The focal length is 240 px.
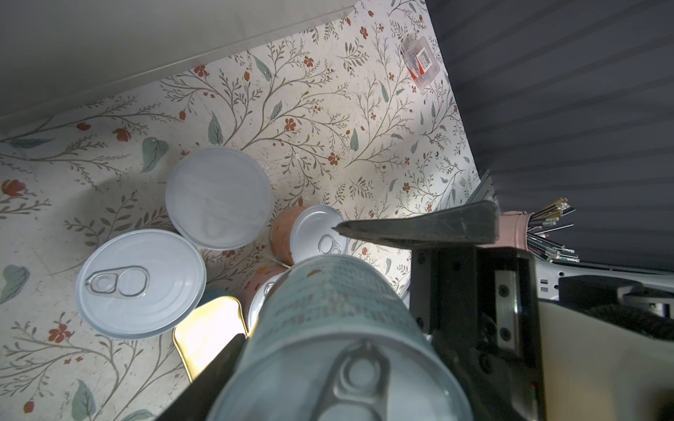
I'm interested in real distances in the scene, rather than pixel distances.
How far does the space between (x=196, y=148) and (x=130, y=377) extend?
0.681 feet

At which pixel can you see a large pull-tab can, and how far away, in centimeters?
(141, 283), 17.3 centimeters

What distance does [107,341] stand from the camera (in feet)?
0.67

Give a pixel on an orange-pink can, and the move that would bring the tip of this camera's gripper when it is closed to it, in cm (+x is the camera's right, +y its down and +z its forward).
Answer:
[315,237], offset (-2.3, -2.4, 16.3)

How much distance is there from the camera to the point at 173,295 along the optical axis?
0.605 ft

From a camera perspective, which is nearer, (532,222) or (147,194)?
(147,194)

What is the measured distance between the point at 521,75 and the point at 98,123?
0.68m

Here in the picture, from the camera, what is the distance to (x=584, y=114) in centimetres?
45.4

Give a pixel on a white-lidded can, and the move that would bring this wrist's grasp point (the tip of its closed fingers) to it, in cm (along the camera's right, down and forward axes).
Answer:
(218, 197), offset (-8.9, -6.0, 8.5)

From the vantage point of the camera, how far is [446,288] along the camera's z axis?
151mm

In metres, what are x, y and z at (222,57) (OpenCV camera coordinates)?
(-0.126, -0.157, 0.259)

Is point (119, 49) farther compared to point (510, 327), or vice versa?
point (119, 49)

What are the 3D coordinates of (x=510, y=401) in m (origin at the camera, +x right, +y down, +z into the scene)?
(0.078, 0.080, 0.106)

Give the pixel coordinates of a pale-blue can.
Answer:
(329, 320)

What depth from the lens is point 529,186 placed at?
0.59 m

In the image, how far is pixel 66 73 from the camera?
0.522 feet

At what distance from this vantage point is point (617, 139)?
17.37 inches

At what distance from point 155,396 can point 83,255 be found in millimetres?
139

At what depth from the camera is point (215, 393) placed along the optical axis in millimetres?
68

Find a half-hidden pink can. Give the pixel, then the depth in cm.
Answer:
(260,278), 23.9 cm

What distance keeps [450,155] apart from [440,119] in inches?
3.06

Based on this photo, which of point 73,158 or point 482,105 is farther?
point 482,105
